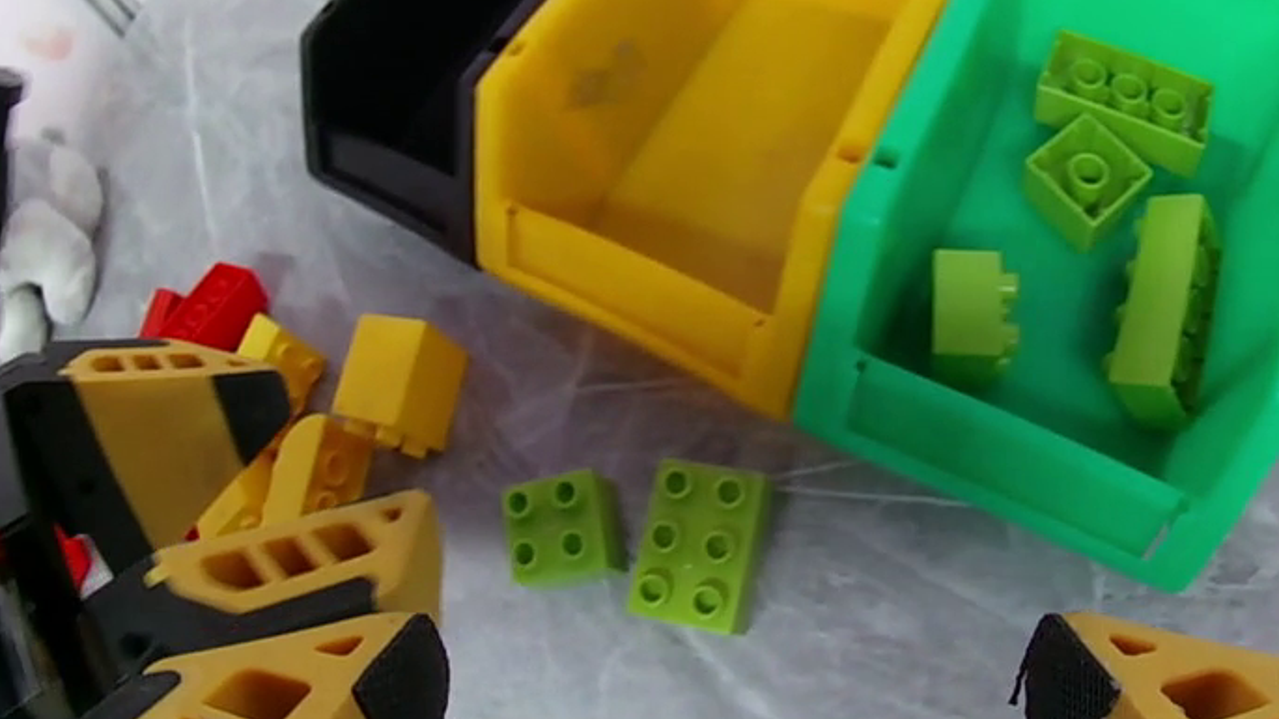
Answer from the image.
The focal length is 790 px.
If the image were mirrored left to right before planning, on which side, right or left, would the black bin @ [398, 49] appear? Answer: Right.
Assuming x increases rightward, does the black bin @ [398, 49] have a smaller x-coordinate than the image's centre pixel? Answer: Yes.
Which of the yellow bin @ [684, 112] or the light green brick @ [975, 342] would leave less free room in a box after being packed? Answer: The yellow bin.
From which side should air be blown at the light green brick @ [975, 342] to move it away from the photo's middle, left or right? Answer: Left.
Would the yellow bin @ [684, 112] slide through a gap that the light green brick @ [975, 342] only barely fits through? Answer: No.
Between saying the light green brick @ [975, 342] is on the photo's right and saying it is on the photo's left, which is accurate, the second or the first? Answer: The first.
